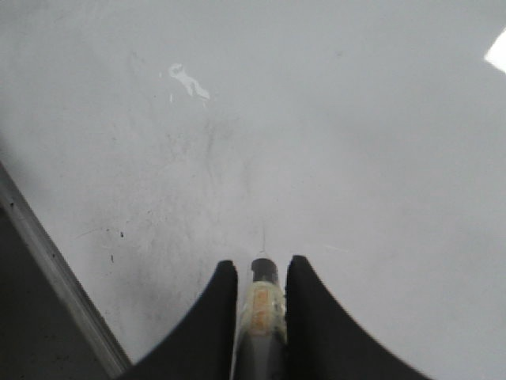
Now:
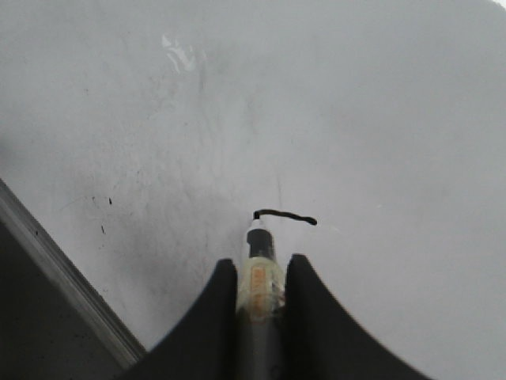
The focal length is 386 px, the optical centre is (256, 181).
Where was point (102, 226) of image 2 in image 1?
[112, 256]
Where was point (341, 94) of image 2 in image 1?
[321, 166]
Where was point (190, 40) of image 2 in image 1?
[204, 109]
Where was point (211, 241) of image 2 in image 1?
[203, 277]
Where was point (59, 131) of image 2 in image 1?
[86, 170]
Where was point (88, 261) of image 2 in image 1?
[95, 285]
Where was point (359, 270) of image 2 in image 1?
hidden
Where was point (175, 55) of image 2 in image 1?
[191, 119]
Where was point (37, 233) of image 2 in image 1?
[54, 256]
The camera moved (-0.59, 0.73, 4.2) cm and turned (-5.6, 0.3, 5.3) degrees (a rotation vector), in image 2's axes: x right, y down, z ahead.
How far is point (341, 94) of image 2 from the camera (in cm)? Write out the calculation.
In image 1: (321, 166)
Lens distortion: small
With the camera's turn undone = (321, 166) rotated by (5.6, -0.3, -5.3) degrees = (316, 122)
Parallax in y = 122 − 94 = 28 px
Pixels from centre = 122 − 181 = -59 px
Depth = (focal length × move down − pixels from centre × move ahead) ÷ parallax = (386 × 0.73 − (-59) × 4.2) ÷ 28 = (281.78 − (-247.8)) ÷ 28 = 529.58 ÷ 28 = 18.9 cm
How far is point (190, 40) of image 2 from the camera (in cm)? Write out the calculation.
In image 1: (204, 109)
Lens distortion: small
With the camera's turn undone = (204, 109) rotated by (5.6, -0.3, -5.3) degrees = (192, 74)
Parallax in y = 74 − 40 = 34 px
Pixels from centre = 74 − 181 = -107 px
Depth = (focal length × move down − pixels from centre × move ahead) ÷ parallax = (386 × 0.73 − (-107) × 4.2) ÷ 34 = (281.78 − (-449.4)) ÷ 34 = 731.18 ÷ 34 = 21.5 cm
